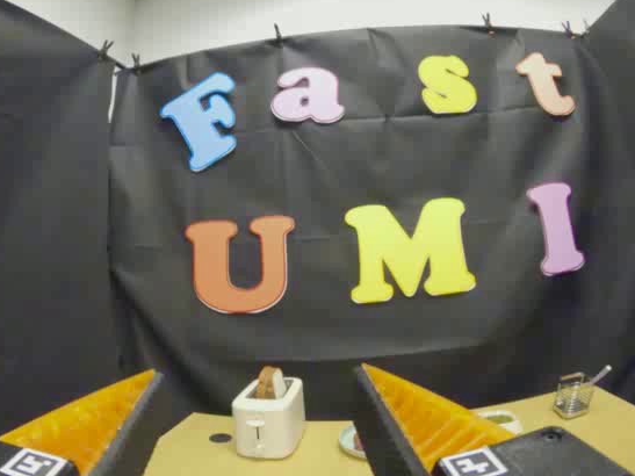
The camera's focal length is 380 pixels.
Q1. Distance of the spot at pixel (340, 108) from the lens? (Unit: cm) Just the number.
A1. 114.2

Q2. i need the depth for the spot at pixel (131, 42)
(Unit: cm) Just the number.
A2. 191.1

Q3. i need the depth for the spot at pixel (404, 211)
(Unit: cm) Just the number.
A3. 105.8

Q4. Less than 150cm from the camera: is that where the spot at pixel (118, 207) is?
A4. Yes

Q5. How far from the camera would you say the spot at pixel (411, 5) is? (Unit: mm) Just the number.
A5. 1549

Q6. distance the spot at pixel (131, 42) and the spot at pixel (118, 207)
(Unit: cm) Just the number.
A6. 165.8

